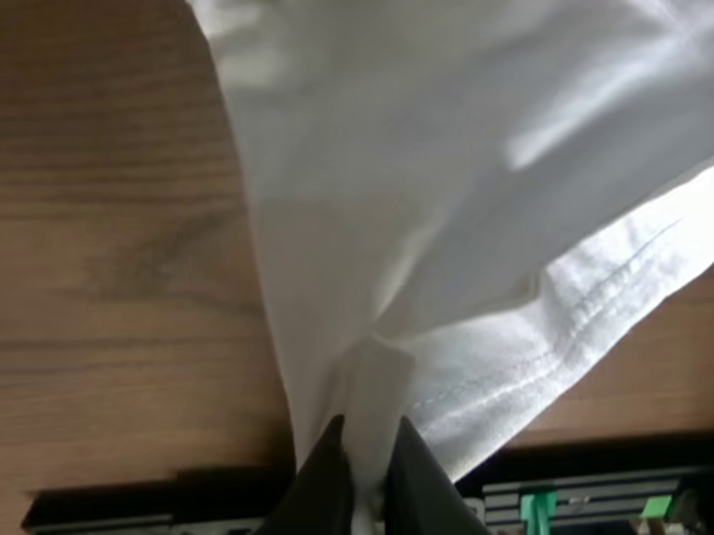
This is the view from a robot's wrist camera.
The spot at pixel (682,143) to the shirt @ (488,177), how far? 7.2cm
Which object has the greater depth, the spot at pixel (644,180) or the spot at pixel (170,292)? The spot at pixel (170,292)
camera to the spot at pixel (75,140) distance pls 18.6cm
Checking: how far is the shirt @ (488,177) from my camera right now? 19.0cm
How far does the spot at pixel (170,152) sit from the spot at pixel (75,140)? 3.5cm
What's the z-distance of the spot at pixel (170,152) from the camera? 18.8cm
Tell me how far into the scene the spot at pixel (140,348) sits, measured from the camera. 25.0cm
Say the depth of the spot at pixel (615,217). 18.8cm
